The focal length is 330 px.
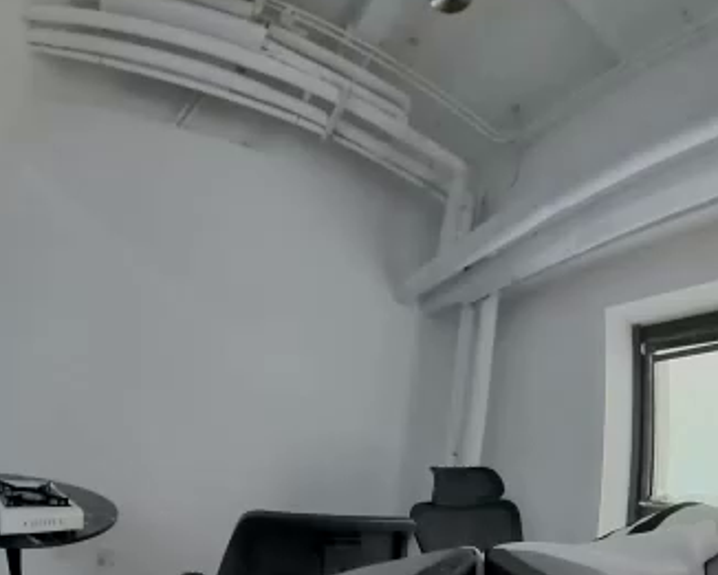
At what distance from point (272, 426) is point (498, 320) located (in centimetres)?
142.1

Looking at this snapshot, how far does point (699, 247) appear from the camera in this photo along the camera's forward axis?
3.051ft

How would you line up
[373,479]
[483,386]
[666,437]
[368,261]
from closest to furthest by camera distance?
[666,437] → [483,386] → [373,479] → [368,261]

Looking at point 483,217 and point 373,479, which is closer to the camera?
point 373,479

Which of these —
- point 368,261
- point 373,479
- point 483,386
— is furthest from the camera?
point 368,261

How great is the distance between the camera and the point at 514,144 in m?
2.230

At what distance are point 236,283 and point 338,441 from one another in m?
1.026

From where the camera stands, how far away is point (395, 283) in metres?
2.259

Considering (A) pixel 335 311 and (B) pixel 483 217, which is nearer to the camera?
(A) pixel 335 311

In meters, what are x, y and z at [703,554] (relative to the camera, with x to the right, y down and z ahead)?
(0.174, 0.133, 0.072)

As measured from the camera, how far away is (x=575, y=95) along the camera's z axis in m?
1.806

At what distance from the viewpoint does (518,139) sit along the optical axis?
216.8 cm

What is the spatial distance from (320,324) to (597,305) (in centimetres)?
149.2

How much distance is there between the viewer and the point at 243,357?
5.872 feet

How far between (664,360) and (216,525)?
237.5 centimetres

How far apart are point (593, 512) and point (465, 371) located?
40.14 inches

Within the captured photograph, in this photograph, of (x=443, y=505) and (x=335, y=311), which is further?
(x=335, y=311)

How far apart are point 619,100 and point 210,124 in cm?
242.3

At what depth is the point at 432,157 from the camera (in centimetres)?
205.5

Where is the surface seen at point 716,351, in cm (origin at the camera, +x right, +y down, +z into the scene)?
(152.6, 17.0, 89.3)

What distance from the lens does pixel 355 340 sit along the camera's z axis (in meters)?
2.028

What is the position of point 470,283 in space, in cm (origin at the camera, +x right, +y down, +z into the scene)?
(60.2, -4.2, 180.5)

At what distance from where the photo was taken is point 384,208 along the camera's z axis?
7.994 feet
